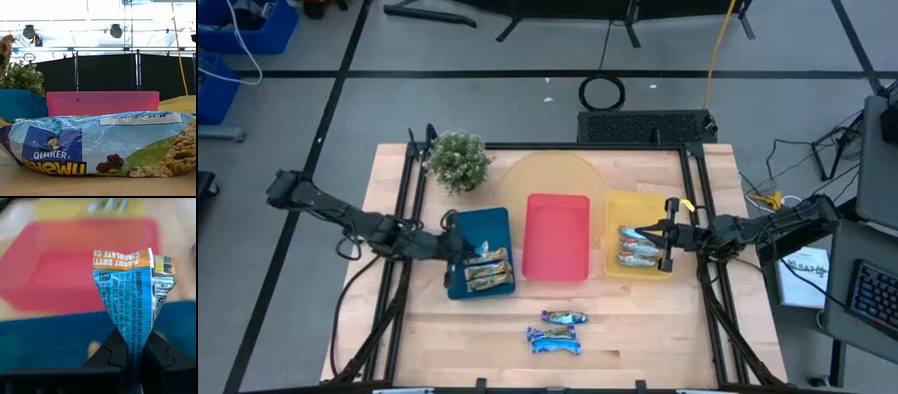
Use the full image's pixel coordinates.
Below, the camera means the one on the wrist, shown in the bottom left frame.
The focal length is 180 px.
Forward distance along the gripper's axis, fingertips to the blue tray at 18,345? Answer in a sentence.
Counting only the direction the gripper points, the blue tray at 18,345 is ahead of the jaw tips by 9.4 centimeters.

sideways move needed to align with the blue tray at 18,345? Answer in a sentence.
Lining my fingers up with the blue tray at 18,345 takes a sideways move of 13.1 centimeters left.

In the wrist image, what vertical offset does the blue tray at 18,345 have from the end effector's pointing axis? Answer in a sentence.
In the gripper frame, the blue tray at 18,345's up/down displacement from the approach line is 7.9 centimeters down.

